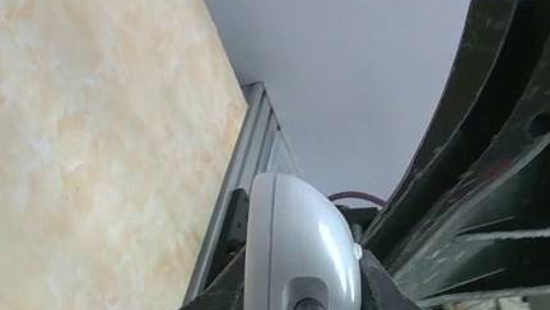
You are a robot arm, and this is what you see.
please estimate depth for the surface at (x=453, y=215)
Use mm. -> I'd estimate 171 mm.
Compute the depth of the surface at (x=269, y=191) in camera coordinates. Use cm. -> About 9.3 cm from the camera.
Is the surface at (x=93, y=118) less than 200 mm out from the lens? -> No
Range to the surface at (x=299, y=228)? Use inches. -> It's 3.5 in away.
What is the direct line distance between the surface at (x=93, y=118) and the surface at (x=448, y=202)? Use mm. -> I get 278 mm.
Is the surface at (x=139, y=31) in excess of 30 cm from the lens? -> Yes
